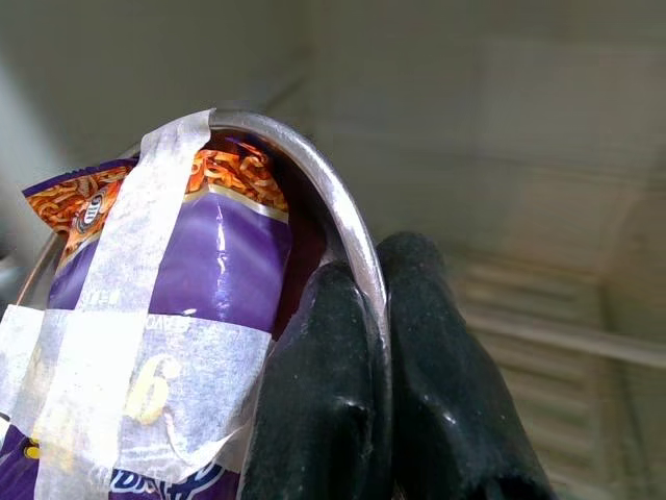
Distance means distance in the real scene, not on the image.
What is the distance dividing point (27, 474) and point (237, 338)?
6.9 cm

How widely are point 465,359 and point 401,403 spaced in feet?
0.038

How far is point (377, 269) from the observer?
7.9 cm

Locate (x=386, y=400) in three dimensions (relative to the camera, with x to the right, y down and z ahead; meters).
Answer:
(0.008, 0.024, 0.065)

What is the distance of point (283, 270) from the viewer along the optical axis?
11.2 centimetres

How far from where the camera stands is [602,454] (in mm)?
342

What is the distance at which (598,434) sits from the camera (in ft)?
1.158

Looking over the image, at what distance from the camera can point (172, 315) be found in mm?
97

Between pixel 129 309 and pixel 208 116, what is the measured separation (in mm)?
58

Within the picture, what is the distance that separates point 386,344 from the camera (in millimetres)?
68

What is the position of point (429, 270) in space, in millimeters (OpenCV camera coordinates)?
(17, 5, 77)

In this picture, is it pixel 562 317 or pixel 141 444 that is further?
pixel 562 317

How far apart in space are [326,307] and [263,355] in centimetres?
3.5

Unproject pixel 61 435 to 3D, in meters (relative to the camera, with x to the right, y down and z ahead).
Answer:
(-0.065, 0.045, 0.099)

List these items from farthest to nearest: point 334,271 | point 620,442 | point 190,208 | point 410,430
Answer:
point 620,442, point 190,208, point 334,271, point 410,430

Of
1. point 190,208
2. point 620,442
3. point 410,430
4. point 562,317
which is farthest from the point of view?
point 562,317

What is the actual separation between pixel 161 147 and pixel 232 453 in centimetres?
8.5

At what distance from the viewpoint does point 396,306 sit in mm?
71

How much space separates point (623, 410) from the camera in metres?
0.369

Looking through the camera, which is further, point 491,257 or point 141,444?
point 491,257

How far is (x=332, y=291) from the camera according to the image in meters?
0.076

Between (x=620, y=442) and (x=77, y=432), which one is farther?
(x=620, y=442)
